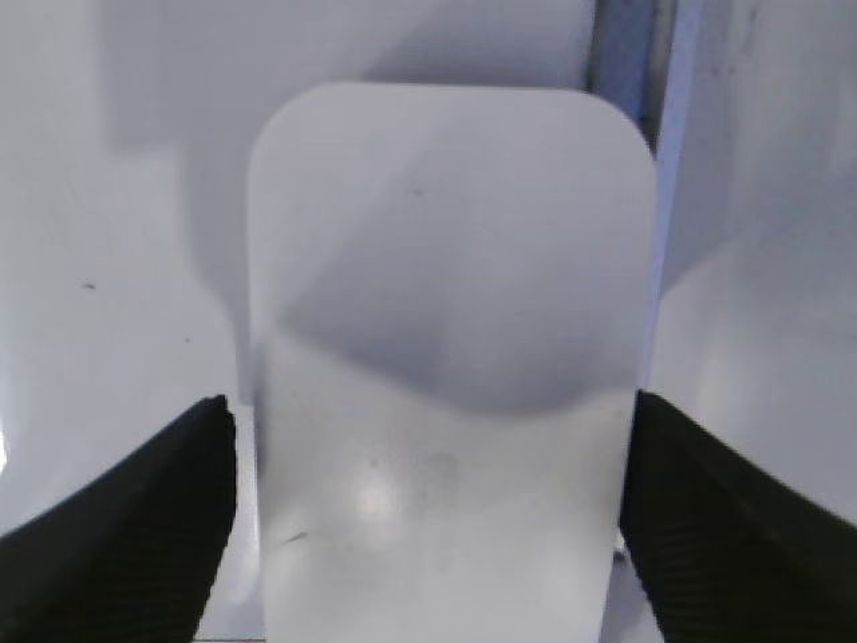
The TCP must translate sideways to align with the frame strip at (621,40), by 3.6 centimeters to the right.
With respect to the gripper tips, the lateral displacement of the white eraser at (449,268) is 0.4 centimeters to the right.
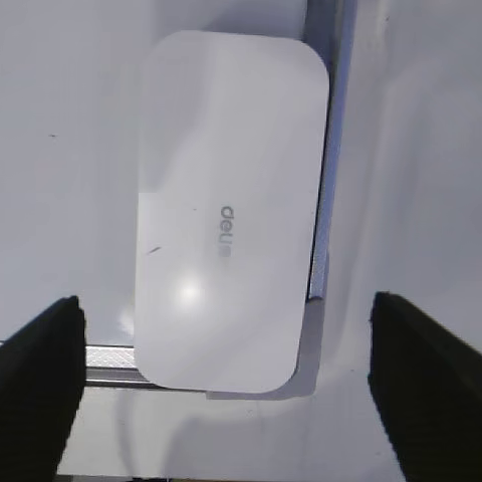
The TCP must translate sideways to align with the eraser at (229,201), by 0.2 centimeters to the right.
